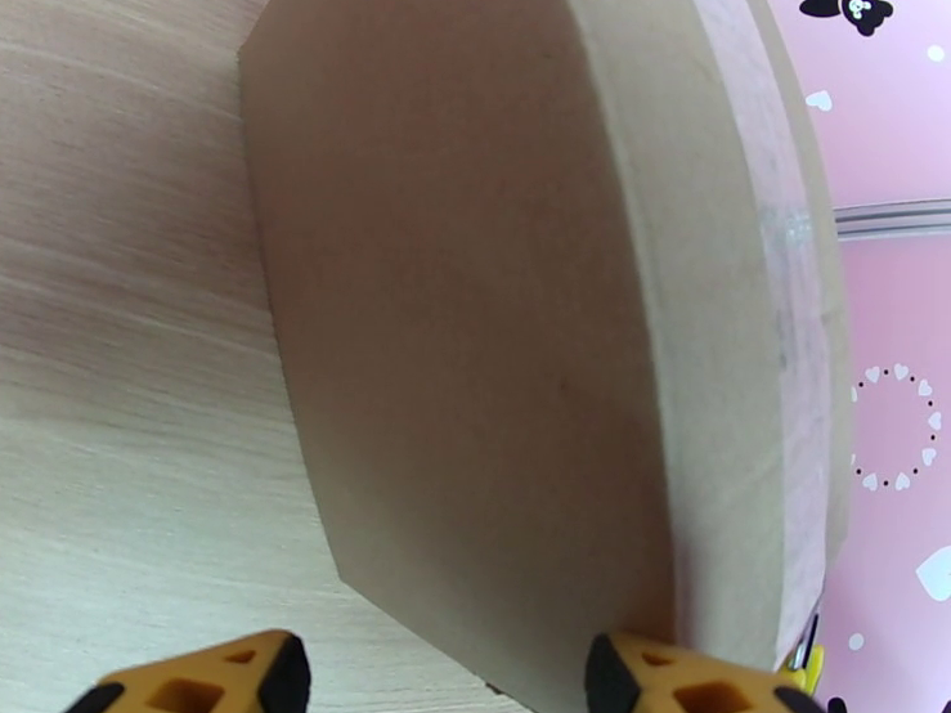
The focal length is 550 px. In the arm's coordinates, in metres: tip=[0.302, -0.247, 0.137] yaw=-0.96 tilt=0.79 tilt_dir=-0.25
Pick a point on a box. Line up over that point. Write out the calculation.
Box: pixel (548, 242)
Going straight down, the gripper lands at: (245, 519)
Error right in the picture ≈ 0.008 m
Error up in the picture ≈ 0.073 m
Picture right, in the arm's axes = (cos(yaw), sin(yaw)) = (cos(-0.96), sin(-0.96)) = (0.574, -0.819)
Picture up, in the arm's axes = (-sin(yaw), cos(yaw)) = (0.819, 0.574)
Move = error right × picture right + error up × picture up = 0.008 × (0.574, -0.819) + 0.073 × (0.819, 0.574) = (0.064, 0.035) m
Target = tip + move = (0.302, -0.247) + (0.064, 0.035) = (0.366, -0.212) m
Distance to move = √(0.064² + 0.035²) = 0.073 m
Already lined up (within 0.02 m)? 0.073 ≥ 0.02, so no
